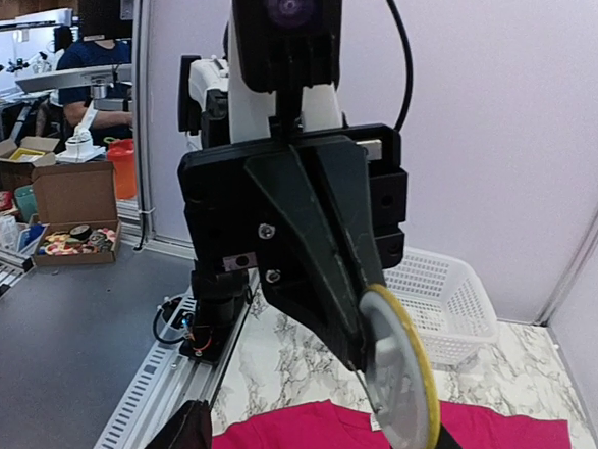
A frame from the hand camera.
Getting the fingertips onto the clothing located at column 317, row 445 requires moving 1.6 inches to the right, 13.7 inches down and 7.7 inches forward.
